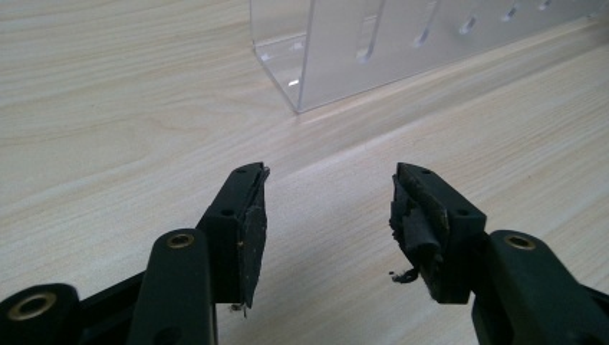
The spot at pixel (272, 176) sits 15.7 cm from the camera.
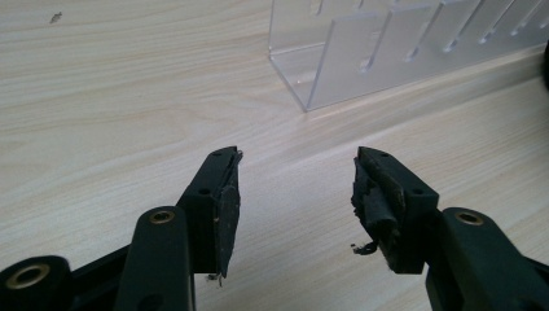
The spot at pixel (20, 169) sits 15.0 cm from the camera.
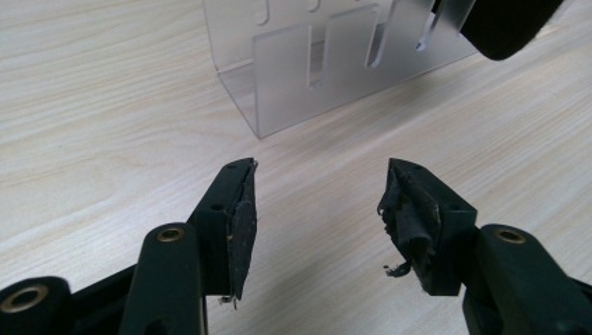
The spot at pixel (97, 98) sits 18.8 cm from the camera.
